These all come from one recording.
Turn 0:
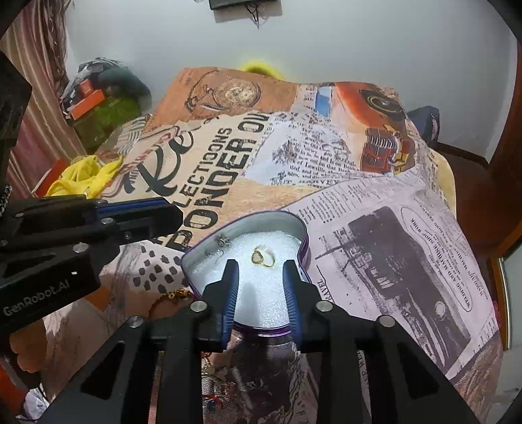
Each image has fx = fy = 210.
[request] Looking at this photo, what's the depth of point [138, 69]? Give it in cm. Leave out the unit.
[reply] 114.5
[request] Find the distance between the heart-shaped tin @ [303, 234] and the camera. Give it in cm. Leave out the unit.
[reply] 15.5
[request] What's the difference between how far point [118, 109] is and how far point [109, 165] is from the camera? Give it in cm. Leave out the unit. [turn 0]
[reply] 66.1
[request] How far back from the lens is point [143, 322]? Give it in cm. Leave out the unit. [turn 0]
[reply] 5.9
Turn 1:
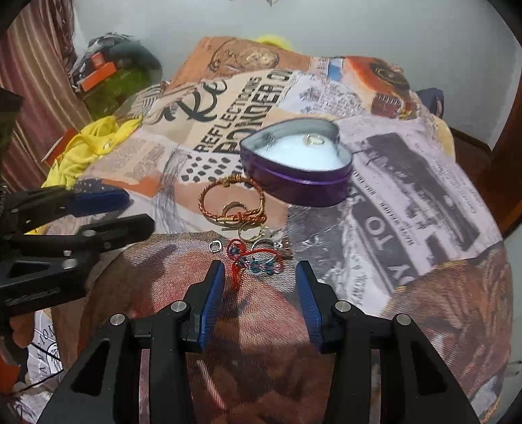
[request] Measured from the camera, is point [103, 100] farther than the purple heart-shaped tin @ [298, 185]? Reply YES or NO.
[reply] YES
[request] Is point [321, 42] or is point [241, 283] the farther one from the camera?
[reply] point [321, 42]
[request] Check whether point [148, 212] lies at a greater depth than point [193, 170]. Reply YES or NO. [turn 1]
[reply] NO
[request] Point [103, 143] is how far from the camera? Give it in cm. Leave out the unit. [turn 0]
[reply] 90.5
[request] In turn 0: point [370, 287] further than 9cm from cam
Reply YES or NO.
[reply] YES
